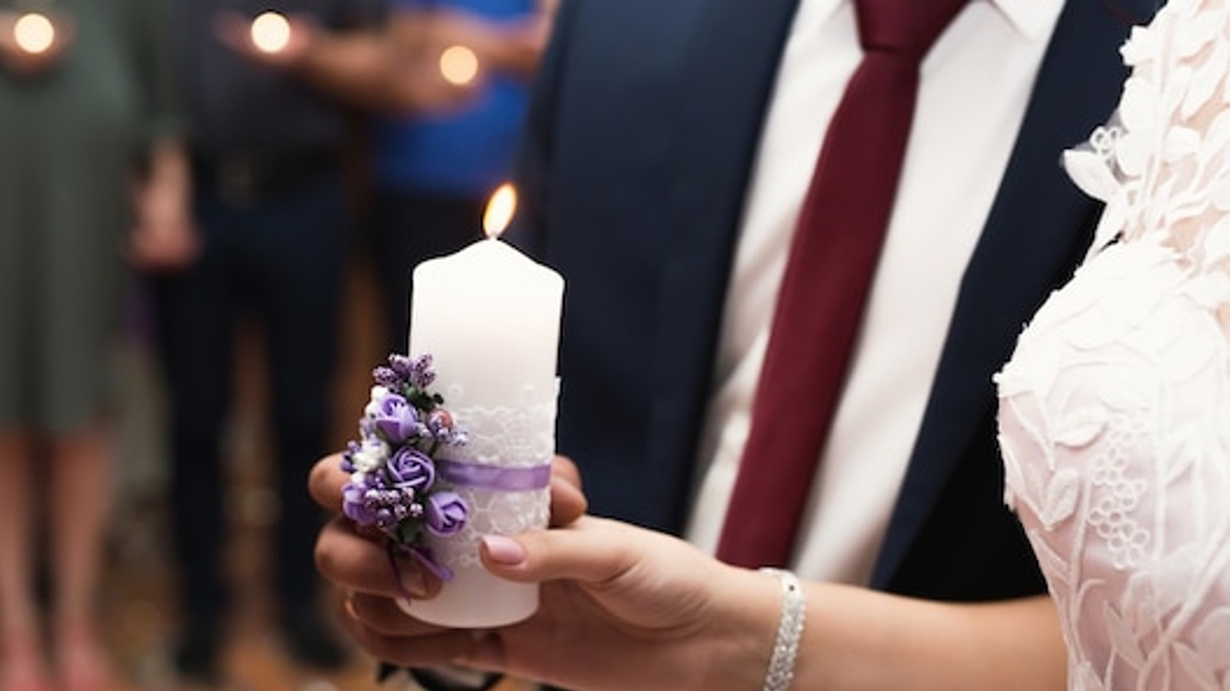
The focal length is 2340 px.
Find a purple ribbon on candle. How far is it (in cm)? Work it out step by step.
Position in the image: (493, 475)
Edge pixels: (437, 470), (549, 479)
Size in pixels = √((549 - 437)² + (479 - 470)²) = 112 px
Real size ≈ 4.1 cm
Depth = focal length · real size / size in pixels = 2340 · 4.1 / 112 = 85.7 cm
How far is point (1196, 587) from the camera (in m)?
0.757
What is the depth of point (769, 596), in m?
0.930
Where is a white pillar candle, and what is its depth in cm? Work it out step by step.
Position in the image: (491, 407)
Edge pixels: (486, 626), (505, 187)
Size in pixels = √((505 - 486)² + (626 - 187)²) = 439 px
Real size ≈ 15.9 cm
Depth = focal length · real size / size in pixels = 2340 · 15.9 / 439 = 84.8 cm
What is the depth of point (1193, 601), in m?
0.757
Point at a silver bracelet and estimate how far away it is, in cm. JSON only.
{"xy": [776, 668], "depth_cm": 93.2}
